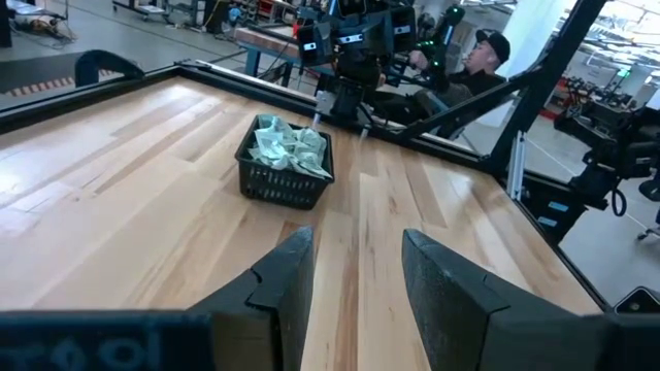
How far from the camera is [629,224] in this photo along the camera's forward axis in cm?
290.4

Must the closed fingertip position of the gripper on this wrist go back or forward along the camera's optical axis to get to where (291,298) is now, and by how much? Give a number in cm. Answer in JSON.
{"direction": "back", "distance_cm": 3.1}

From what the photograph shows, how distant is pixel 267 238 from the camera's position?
0.345 meters

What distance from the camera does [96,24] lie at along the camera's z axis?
3660 millimetres

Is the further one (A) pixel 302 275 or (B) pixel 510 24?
(B) pixel 510 24

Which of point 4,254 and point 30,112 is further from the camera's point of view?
point 30,112

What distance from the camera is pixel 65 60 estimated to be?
2.887 metres

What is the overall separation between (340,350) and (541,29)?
3980mm

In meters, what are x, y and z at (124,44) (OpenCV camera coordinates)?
(-2.102, -1.450, 3.331)

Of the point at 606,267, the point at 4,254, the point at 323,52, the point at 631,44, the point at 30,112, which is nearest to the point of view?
the point at 4,254

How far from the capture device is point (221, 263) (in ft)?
0.974

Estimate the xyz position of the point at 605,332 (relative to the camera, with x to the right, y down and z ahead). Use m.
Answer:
(0.034, 0.018, 0.041)

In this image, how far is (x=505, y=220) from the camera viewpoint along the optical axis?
56.5 centimetres

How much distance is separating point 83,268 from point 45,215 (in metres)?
0.074

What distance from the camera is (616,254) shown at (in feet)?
7.475

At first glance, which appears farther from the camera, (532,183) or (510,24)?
(510,24)

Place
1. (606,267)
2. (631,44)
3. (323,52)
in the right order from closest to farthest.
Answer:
(323,52) < (606,267) < (631,44)

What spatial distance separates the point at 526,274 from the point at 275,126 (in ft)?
1.246

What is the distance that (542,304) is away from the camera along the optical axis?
0.063 metres

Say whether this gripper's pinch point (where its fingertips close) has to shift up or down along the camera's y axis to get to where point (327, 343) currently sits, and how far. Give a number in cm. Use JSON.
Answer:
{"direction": "down", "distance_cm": 10.1}

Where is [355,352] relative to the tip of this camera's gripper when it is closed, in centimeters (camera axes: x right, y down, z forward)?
(0.7, 10.9, 14.9)

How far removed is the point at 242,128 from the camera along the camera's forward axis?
0.572 meters

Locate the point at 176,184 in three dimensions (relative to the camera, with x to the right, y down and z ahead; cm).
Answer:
(-17.6, -0.4, 37.7)

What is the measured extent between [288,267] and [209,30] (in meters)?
5.036

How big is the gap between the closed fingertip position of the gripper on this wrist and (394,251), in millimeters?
294

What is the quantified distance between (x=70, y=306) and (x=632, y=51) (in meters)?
4.728

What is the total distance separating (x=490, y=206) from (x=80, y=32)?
13.691 ft
